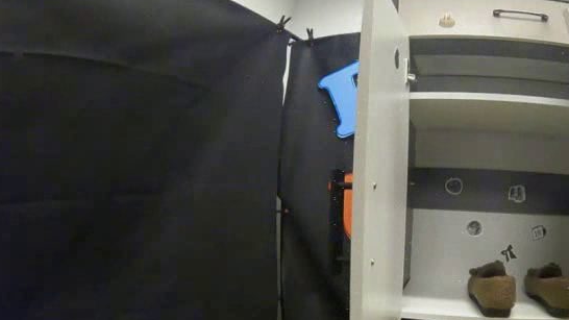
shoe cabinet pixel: (493,25)
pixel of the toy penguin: toy penguin not visible
